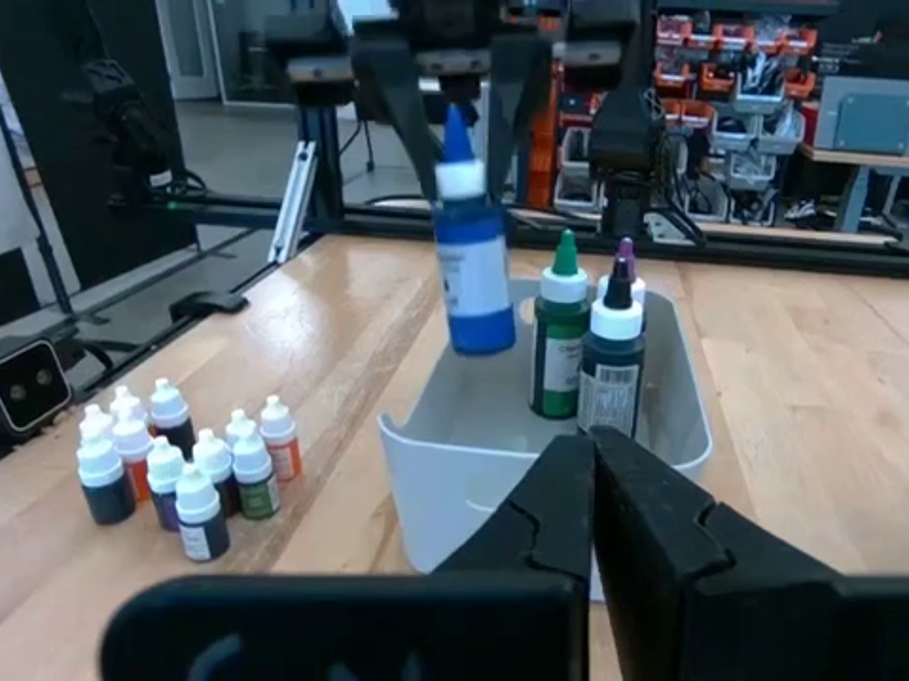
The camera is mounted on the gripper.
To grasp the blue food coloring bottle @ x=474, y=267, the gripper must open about 3 centimeters.
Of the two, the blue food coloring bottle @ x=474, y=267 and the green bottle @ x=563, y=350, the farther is the green bottle.
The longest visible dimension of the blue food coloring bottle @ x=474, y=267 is 12 centimeters.
